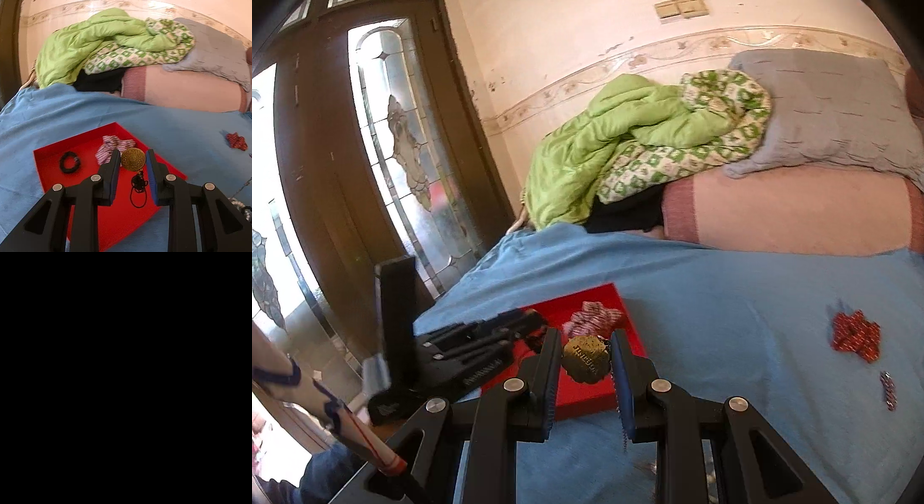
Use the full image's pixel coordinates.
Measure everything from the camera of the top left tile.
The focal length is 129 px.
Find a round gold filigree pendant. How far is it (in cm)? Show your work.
Location: (133, 159)
Edge pixels: (133, 147), (133, 171)
Span in the image = 171 - 147 = 24 px
Real span ≈ 2.3 cm
Distance from the camera = focal length · real span / span in the image = 129 · 2.3 / 24 = 12.4 cm
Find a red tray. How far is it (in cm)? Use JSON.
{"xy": [113, 216], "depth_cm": 17.1}
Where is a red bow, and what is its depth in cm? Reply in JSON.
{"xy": [236, 140], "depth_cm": 34.6}
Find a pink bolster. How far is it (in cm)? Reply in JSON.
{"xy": [187, 89], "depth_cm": 57.5}
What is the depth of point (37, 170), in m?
0.18
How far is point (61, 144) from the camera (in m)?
0.26
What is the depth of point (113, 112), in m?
0.45
